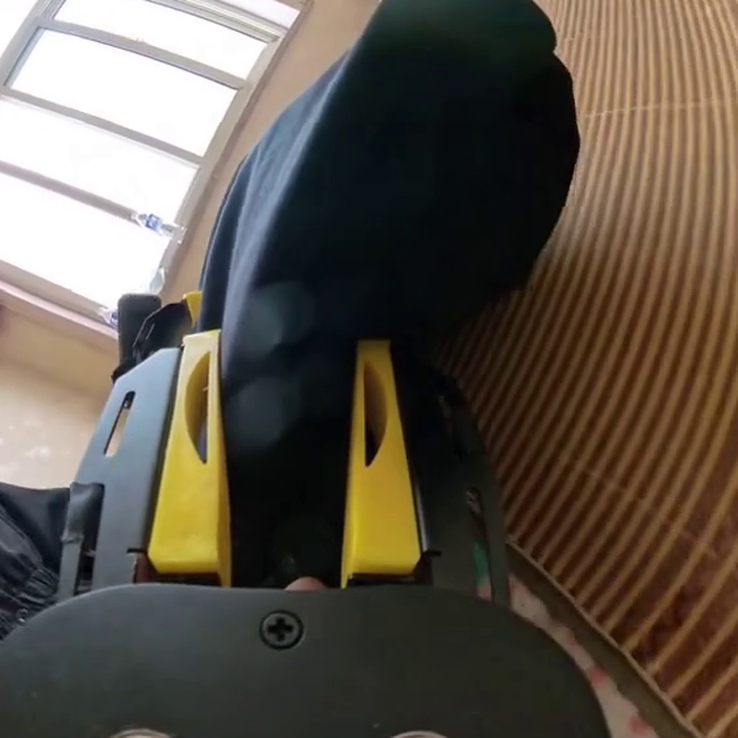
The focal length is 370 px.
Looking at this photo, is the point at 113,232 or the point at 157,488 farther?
the point at 113,232

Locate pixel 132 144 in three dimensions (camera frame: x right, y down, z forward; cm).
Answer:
(-109.3, -110.4, 132.5)

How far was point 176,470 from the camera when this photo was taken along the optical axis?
0.228 ft

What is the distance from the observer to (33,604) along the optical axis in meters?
0.182

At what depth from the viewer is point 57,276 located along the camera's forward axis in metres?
1.326

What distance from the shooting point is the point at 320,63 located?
1.358 metres

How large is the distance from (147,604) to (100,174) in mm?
2010

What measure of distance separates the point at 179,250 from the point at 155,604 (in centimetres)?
166.4

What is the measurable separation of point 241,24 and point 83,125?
3.354ft

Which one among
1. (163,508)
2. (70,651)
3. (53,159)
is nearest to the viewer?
(70,651)

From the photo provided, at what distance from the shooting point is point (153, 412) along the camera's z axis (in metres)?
0.079

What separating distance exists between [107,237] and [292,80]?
116.8 centimetres

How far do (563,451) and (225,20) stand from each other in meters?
2.351

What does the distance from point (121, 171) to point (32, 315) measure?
0.825m

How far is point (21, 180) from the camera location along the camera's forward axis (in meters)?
1.128

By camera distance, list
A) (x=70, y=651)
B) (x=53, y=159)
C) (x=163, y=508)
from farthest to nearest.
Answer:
(x=53, y=159) → (x=163, y=508) → (x=70, y=651)

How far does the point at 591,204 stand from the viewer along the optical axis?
178mm

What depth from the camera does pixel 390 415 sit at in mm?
90

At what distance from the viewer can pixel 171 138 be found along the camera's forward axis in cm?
139.7

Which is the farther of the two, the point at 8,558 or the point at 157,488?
the point at 8,558

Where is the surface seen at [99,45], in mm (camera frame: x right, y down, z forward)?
(-1302, -1737, 1106)

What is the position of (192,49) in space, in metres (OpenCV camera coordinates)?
(-0.811, -1.681, 1.323)

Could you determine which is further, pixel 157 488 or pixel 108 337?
pixel 108 337
